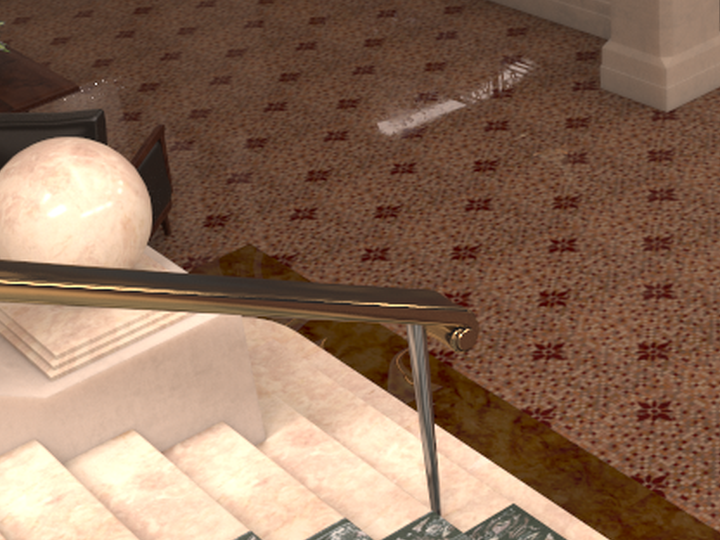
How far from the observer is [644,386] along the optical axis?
17.7 ft

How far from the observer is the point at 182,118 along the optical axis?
26.1 feet

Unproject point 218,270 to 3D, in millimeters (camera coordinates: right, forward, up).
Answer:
(-603, 6519, -6)

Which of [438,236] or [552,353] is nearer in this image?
[552,353]

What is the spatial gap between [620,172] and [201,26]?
321 cm

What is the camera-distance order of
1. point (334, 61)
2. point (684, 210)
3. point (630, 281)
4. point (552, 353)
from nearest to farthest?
point (552, 353) < point (630, 281) < point (684, 210) < point (334, 61)

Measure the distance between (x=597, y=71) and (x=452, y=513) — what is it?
3645 mm

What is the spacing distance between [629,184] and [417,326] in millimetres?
2676

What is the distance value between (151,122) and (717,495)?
13.5ft

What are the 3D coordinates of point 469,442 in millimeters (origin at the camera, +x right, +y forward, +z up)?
(380, 5258, -597)

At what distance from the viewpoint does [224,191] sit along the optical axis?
23.5 ft

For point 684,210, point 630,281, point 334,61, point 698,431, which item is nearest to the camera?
point 698,431

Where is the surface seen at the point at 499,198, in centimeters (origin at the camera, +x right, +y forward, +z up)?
(61, 676, 31)

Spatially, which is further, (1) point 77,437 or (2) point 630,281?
(2) point 630,281

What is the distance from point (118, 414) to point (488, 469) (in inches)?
51.8

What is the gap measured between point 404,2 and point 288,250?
2.83 m

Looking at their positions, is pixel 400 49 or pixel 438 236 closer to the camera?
pixel 438 236

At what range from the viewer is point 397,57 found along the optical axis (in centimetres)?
827

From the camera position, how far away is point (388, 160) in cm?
722

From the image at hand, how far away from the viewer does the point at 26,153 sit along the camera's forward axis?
456 cm

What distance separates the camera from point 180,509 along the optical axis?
420 cm

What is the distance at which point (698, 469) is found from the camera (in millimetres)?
4974

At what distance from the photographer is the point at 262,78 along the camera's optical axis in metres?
8.26
